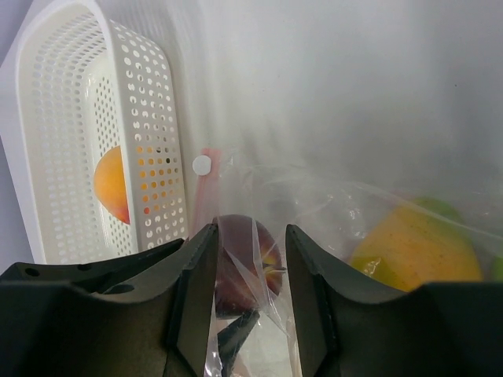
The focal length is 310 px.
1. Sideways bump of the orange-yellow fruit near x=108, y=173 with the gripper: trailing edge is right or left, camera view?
Right.
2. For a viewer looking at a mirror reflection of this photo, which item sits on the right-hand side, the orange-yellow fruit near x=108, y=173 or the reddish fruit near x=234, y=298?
The orange-yellow fruit.
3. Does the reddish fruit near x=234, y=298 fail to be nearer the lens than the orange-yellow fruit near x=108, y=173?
No.
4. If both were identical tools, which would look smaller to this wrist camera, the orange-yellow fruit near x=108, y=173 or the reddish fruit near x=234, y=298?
The orange-yellow fruit.
